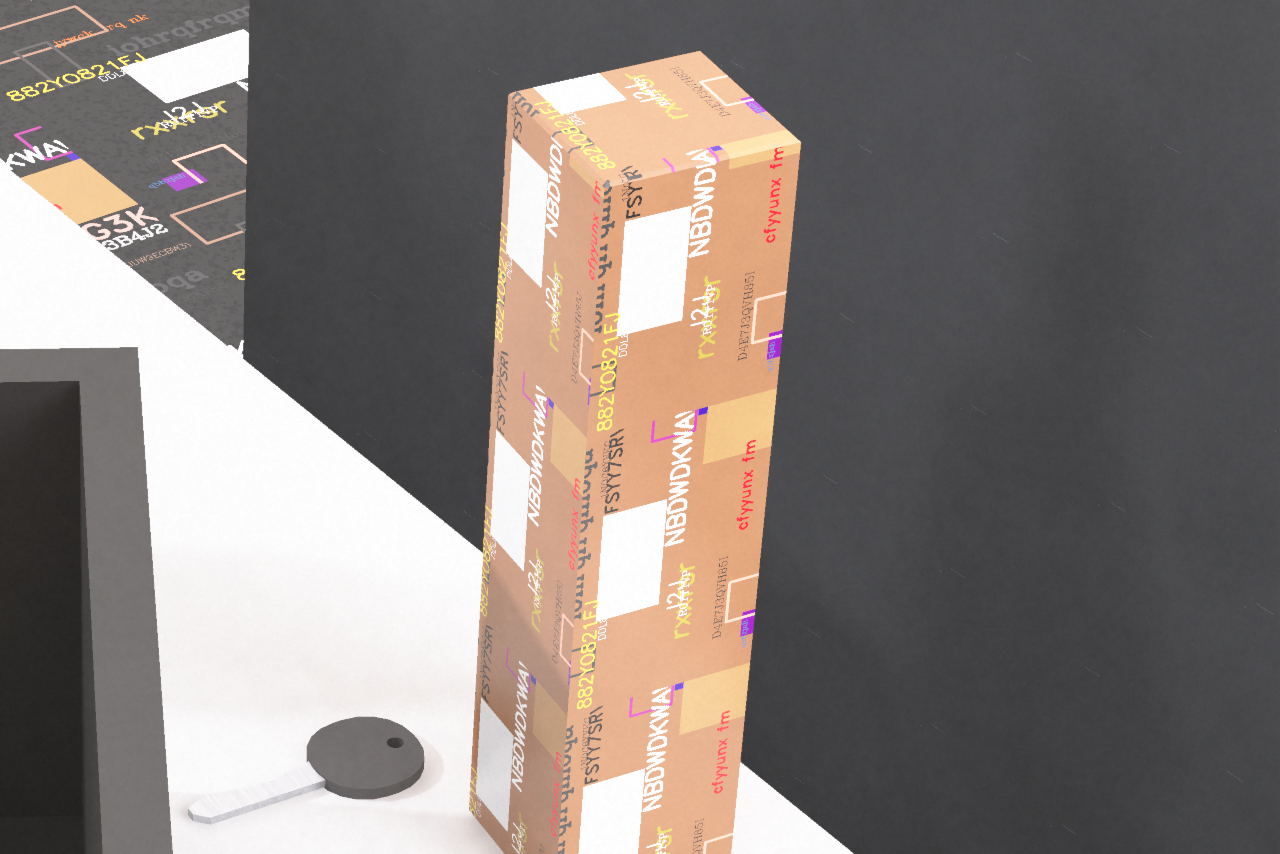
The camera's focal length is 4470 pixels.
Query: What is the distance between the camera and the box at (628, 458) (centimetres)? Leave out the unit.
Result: 92.7
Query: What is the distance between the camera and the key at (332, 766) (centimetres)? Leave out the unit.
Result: 102.4
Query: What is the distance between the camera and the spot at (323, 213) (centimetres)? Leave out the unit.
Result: 172.5
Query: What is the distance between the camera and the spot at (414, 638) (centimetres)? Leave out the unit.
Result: 107.1
